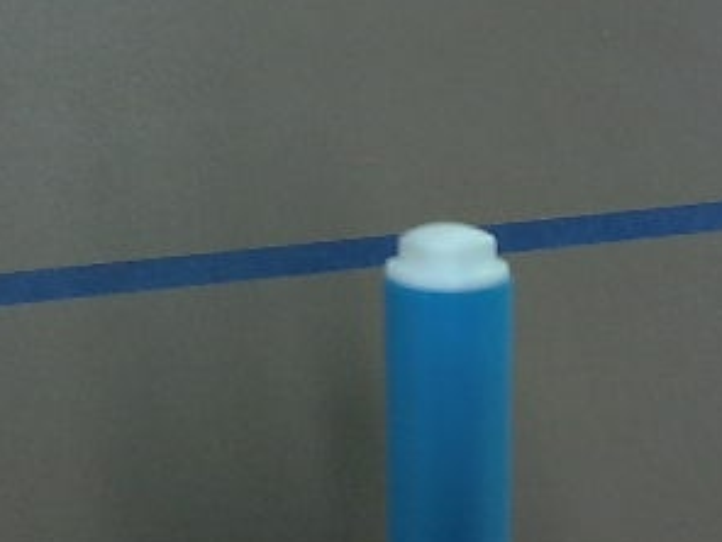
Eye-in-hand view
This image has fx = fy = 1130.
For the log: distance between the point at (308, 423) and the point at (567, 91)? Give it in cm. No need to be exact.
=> Around 15 centimetres
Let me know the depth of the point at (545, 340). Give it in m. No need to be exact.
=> Around 0.34 metres
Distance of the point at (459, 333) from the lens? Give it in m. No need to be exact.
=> Around 0.19 metres
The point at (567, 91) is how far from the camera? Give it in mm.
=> Around 379 millimetres
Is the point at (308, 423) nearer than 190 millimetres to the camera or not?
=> Nope
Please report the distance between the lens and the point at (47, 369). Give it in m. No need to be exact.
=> Around 0.32 metres
